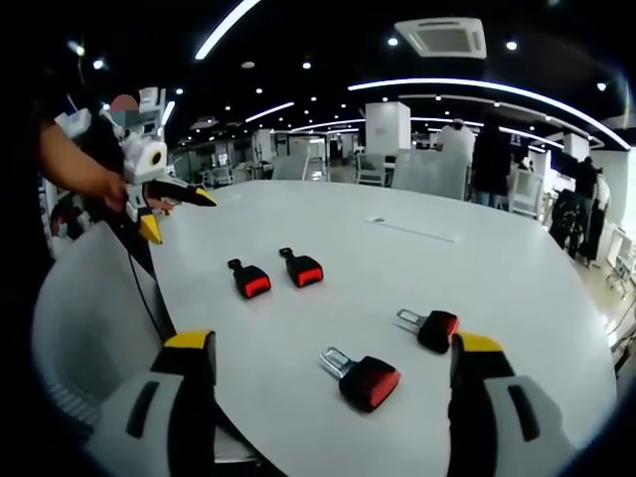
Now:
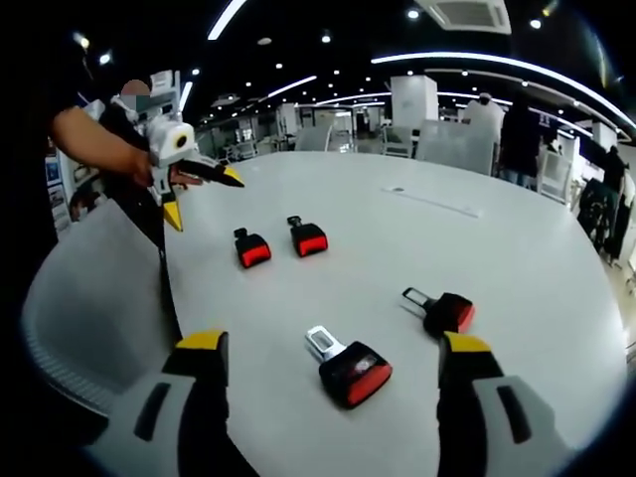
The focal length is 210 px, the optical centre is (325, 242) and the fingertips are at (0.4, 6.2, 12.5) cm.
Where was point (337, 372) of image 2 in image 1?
[355, 382]
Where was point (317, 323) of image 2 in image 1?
[328, 345]
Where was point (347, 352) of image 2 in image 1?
[361, 365]
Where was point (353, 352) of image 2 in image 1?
[366, 364]
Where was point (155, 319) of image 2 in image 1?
[153, 343]
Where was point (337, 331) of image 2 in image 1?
[345, 350]
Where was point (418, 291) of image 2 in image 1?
[410, 311]
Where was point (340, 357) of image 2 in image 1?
[356, 370]
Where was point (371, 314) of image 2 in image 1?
[371, 334]
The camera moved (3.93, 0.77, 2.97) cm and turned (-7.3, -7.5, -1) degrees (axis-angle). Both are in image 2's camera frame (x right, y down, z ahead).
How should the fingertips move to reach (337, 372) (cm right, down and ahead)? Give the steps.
Same point in image 1: (355, 382)
Lens distortion: too large to triangulate
Depth by eye ≈ 14.3 cm
Right of the camera ≈ 1.0 cm
Down from the camera ≈ 10.2 cm
From the fingertips = (right, down, depth) - fingertips = (1.0, 10.2, 14.3) - (0.4, 6.2, 12.5) = (0.6, 4.0, 1.8) cm
Between the fingers? no
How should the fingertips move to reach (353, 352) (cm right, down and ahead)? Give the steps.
Same point in image 1: (366, 364)
Lens distortion: too large to triangulate
Depth by eye ≈ 15.8 cm
Right of the camera ≈ 2.4 cm
Down from the camera ≈ 9.2 cm
From the fingertips = (right, down, depth) - fingertips = (2.4, 9.2, 15.8) - (0.4, 6.2, 12.5) = (2.0, 3.0, 3.3) cm
Between the fingers? no
